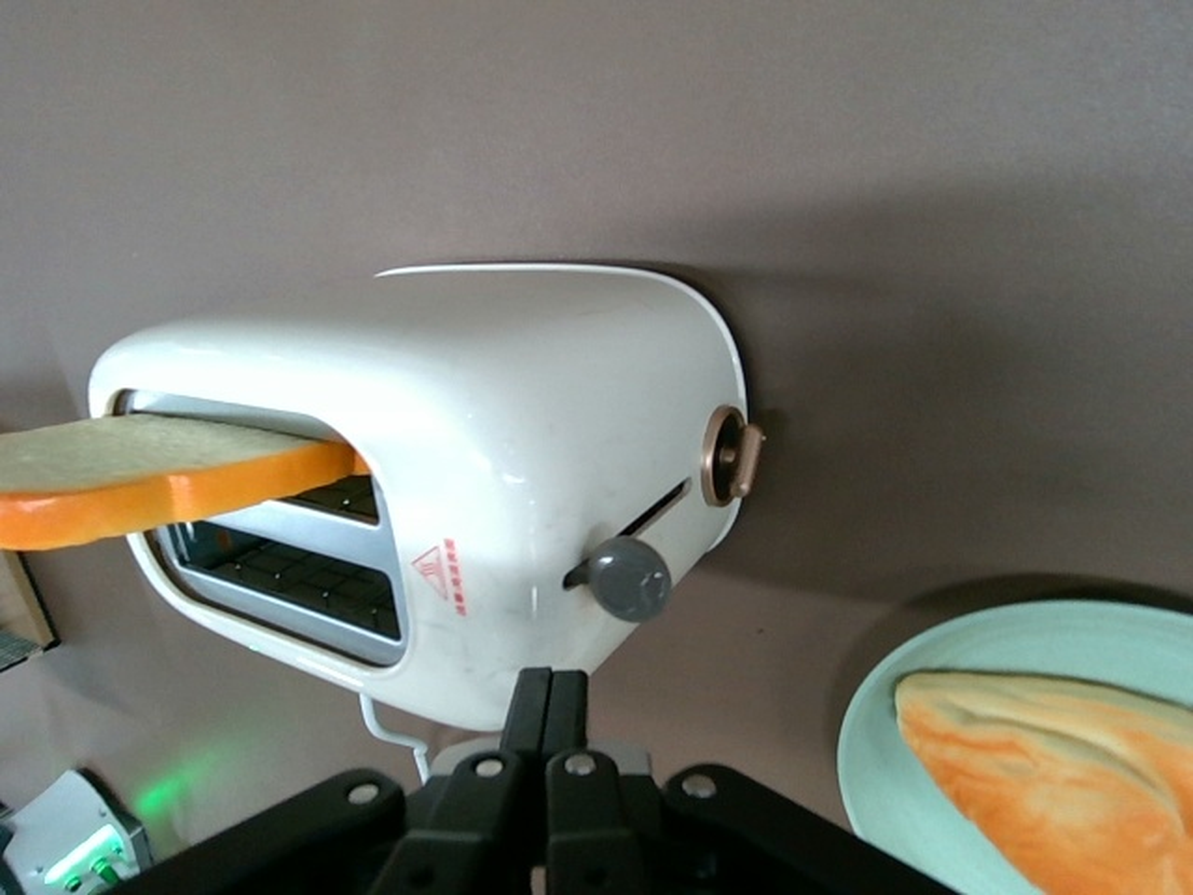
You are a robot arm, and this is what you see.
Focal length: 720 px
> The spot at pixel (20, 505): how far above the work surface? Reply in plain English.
Its height is 0.22 m.
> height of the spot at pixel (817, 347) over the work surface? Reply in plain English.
Its height is 0.00 m.
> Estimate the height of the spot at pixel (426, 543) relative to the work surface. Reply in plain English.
Its height is 0.16 m.
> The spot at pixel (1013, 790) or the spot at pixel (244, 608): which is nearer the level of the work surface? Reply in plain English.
The spot at pixel (1013, 790) is lower.
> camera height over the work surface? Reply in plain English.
The camera is at 0.29 m.
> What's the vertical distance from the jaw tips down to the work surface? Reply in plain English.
The drop is 0.18 m.
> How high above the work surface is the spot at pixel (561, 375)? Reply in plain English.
It's 0.12 m up.
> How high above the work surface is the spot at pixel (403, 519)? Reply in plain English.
Its height is 0.16 m.
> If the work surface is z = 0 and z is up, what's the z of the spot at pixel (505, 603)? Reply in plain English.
Its height is 0.16 m.
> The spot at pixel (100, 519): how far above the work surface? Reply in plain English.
It's 0.21 m up.
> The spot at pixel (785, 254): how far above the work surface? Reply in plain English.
Its height is 0.00 m.
